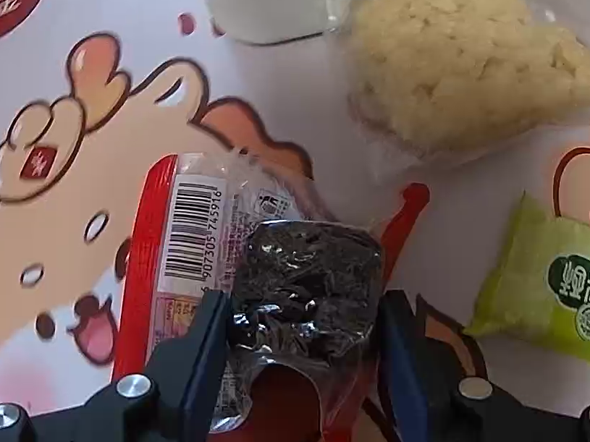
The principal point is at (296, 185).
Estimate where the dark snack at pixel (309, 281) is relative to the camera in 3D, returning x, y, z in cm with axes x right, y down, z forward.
0.3, 2.4, 11.7
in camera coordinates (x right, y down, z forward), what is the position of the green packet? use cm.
7.8, 2.8, 11.0
